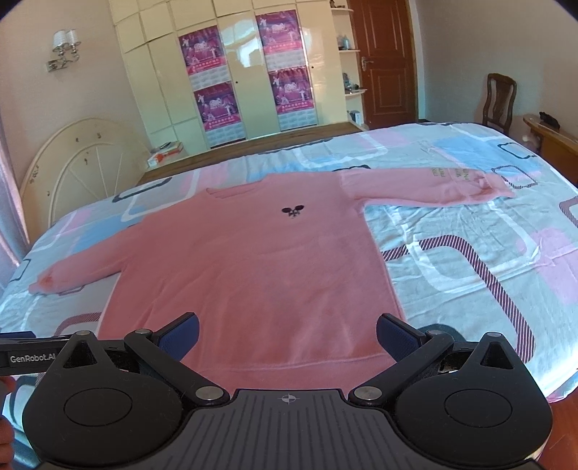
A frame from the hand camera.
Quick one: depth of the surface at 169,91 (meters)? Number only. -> 2.124
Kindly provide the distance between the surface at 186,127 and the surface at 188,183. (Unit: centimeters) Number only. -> 207.3
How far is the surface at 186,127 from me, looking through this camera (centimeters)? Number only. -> 239.4
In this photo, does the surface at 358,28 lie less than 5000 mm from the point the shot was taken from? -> yes
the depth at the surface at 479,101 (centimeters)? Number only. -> 190.0
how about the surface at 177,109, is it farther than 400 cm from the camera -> no
